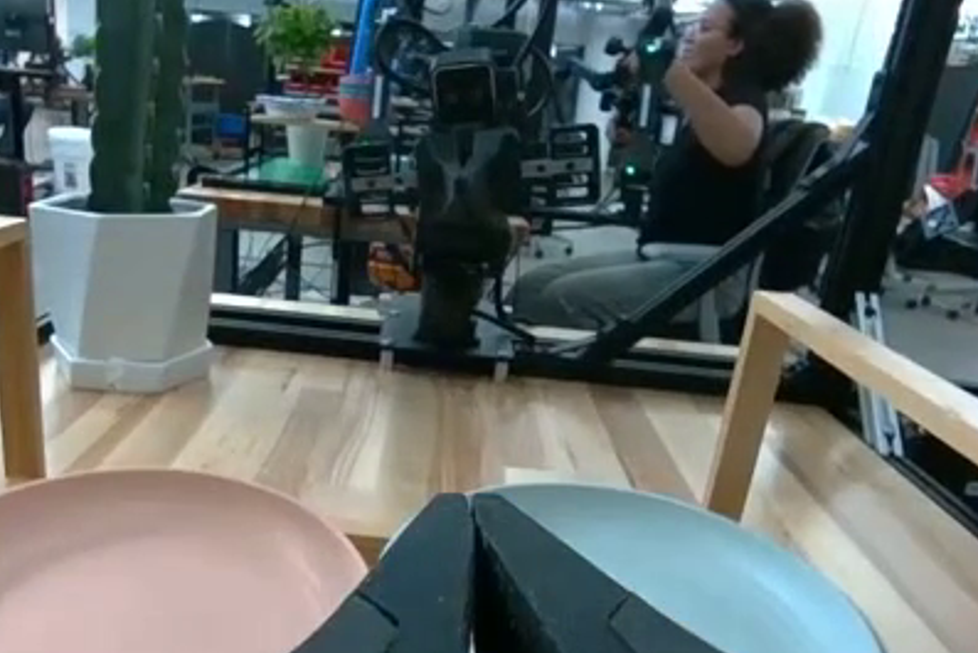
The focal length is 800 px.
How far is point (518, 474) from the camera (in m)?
0.564
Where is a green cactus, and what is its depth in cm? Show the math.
Pixel: (139, 124)
Opposite edges: (100, 76), (184, 79)
Apparent size = sqrt((184 - 100)^2 + (79 - 76)^2) = 84 px
True size ≈ 6.3 cm
Distance = focal length * true size / apparent size = 800 * 6.3 / 84 = 60.0 cm
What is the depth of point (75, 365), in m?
0.626
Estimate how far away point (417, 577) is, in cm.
7.7
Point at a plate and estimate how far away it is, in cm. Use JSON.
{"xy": [117, 577], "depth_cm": 36.4}
